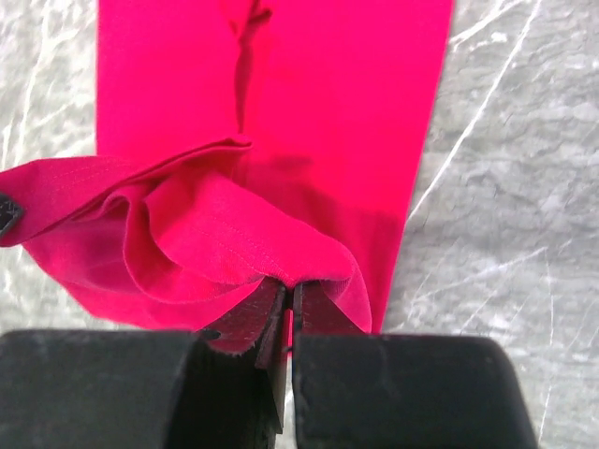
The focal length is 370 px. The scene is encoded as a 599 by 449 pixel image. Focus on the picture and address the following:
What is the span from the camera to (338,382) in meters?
0.031

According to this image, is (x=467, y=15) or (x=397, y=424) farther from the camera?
(x=467, y=15)

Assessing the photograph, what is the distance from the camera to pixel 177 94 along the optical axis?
0.812 feet

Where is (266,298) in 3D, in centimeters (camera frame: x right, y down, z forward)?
(-1.1, 2.1, 10.0)

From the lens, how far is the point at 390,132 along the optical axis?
0.765 feet

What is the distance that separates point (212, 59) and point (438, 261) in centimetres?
20.0

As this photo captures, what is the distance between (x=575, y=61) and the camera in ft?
0.698

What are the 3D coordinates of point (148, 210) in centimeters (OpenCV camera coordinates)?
(-6.7, -0.5, 15.5)

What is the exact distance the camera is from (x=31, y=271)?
30.7 centimetres

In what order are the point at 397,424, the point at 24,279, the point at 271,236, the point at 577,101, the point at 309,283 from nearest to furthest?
the point at 397,424, the point at 309,283, the point at 271,236, the point at 577,101, the point at 24,279

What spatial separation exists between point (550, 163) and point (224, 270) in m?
0.210

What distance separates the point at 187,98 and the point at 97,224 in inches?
4.39

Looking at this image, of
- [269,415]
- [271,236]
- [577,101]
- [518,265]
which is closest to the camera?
[269,415]

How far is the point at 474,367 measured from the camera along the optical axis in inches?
1.25

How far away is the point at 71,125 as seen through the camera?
0.899 feet

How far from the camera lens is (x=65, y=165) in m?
0.163

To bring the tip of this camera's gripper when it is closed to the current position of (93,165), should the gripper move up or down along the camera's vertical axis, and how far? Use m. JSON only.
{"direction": "up", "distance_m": 0.044}

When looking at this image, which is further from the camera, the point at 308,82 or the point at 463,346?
the point at 308,82

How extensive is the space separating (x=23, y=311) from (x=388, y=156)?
33.2cm

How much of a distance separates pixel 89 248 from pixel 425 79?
212 mm

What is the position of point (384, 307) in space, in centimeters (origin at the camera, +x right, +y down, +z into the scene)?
(5.4, 5.9, 25.8)

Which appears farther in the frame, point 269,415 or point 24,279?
point 24,279

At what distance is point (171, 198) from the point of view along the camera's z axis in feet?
0.514

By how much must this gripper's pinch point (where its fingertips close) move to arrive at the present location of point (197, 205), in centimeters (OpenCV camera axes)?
(-4.1, -2.6, 0.6)

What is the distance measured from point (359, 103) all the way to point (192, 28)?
120mm

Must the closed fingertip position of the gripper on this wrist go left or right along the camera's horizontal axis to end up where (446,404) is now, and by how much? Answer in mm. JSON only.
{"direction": "right", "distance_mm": 17}

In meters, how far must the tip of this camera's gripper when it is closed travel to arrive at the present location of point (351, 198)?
0.108
